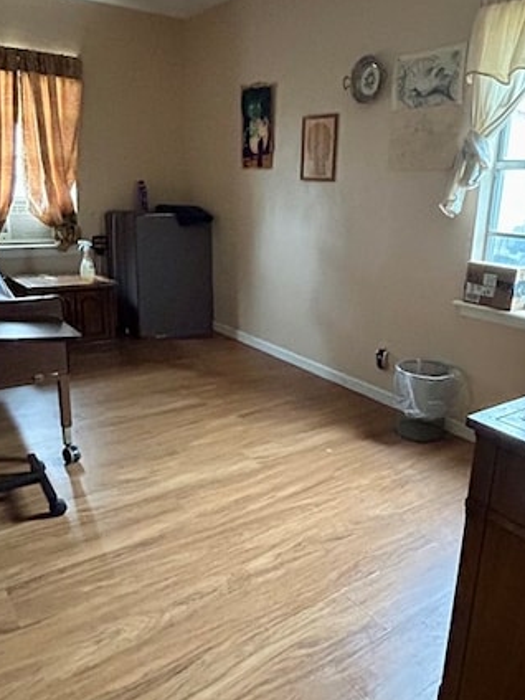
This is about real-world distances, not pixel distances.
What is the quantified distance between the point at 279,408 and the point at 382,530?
4.13ft

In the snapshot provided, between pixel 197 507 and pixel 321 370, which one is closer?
pixel 197 507

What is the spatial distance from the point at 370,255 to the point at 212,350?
156 centimetres

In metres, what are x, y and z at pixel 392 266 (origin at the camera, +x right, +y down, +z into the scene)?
(0.76, -0.49, 3.24)

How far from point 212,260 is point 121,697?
12.0ft

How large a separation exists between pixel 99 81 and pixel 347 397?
3.16 metres

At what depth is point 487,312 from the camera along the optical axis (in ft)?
8.94

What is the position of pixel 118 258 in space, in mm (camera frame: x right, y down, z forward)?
(-1155, -761, 4686)

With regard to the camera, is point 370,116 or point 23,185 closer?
point 370,116

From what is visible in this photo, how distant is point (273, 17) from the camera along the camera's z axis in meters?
3.77

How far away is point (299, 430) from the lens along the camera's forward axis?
3033 mm

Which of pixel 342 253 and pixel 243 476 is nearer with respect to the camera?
pixel 243 476

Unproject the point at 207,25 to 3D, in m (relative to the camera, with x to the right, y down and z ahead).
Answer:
(-0.42, -2.57, 4.43)

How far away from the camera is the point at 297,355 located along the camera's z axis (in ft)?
13.4

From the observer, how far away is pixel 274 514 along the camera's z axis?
226 cm

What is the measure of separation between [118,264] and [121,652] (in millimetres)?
3524

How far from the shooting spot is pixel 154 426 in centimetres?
305

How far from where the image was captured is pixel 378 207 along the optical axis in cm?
325

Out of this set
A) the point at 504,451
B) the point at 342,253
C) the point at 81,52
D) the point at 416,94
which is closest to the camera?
the point at 504,451

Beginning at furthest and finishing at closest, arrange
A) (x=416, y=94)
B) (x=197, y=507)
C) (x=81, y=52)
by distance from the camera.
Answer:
1. (x=81, y=52)
2. (x=416, y=94)
3. (x=197, y=507)

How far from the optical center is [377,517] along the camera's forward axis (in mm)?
2240

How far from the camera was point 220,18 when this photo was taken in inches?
168

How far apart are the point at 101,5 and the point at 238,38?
45.0 inches
